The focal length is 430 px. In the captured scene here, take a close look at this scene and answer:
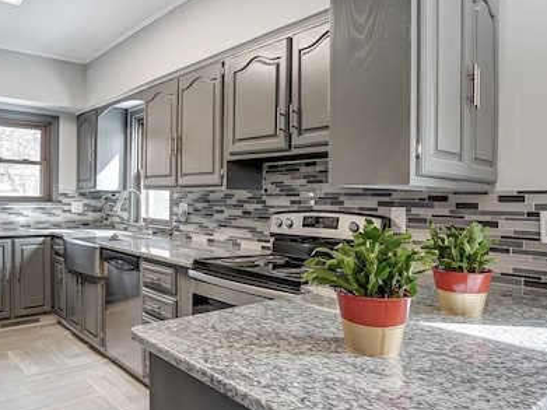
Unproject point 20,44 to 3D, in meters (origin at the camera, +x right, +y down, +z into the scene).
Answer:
(-2.28, -1.45, 3.76)

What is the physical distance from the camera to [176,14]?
3.01m

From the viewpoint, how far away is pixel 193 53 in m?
2.81

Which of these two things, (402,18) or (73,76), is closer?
(402,18)

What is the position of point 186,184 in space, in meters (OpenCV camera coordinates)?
(-0.58, -0.14, 2.84)

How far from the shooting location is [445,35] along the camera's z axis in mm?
1438

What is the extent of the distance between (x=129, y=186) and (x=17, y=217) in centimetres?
117

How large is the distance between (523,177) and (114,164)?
366 centimetres

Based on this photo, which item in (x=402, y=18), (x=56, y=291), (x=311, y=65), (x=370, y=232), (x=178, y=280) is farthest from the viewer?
(x=56, y=291)

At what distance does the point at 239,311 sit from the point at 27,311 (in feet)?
11.5

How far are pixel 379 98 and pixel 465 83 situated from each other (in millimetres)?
348

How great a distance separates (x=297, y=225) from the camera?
239 centimetres

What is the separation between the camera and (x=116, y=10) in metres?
3.12

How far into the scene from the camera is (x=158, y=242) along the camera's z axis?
10.8 ft

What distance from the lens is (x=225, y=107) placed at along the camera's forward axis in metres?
2.53

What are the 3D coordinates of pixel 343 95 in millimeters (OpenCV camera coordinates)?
(247, -390, 1541)

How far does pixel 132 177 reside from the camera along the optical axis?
4303 millimetres

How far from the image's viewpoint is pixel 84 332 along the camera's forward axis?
11.3 ft

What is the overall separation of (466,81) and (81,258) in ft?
9.72

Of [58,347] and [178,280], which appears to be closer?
[178,280]

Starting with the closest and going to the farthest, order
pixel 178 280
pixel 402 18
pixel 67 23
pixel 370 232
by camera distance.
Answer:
pixel 370 232, pixel 402 18, pixel 178 280, pixel 67 23

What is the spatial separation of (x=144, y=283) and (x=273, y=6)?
1788 mm

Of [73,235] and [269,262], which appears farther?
[73,235]
